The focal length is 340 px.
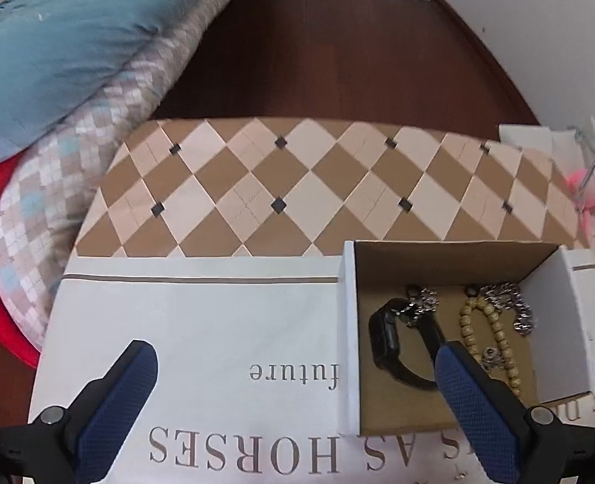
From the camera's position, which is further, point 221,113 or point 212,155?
point 221,113

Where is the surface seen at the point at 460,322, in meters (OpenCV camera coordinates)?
(0.134, 0.066, 0.250)

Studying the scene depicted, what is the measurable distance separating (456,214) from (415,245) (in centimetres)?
12.6

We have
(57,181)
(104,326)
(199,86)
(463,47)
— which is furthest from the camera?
(463,47)

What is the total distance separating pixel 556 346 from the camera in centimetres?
20.1

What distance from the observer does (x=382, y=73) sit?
1.190 m

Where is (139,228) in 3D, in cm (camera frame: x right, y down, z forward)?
(-15.3, -1.3, 30.4)

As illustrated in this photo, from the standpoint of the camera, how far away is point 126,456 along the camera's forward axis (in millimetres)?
199

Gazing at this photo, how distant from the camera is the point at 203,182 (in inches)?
13.02

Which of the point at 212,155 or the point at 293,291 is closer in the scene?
the point at 293,291

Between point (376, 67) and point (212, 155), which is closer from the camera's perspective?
point (212, 155)

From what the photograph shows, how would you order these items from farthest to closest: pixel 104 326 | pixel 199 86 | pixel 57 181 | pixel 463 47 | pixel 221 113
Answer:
pixel 463 47 > pixel 199 86 > pixel 221 113 > pixel 57 181 > pixel 104 326

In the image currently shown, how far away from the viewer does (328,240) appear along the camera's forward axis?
0.966ft

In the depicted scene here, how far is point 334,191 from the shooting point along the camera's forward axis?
1.053 feet

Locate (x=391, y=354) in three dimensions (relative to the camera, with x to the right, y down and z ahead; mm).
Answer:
(63, 76, 214)

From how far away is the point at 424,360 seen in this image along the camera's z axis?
237 mm

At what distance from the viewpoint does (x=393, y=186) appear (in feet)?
1.062

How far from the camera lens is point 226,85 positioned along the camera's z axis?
1.149m

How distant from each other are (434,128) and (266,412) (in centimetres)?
106.9

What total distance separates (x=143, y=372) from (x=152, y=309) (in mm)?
182

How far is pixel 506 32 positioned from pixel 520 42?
4.97 inches

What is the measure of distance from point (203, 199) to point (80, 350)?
0.185m

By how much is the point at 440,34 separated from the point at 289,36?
2.628ft
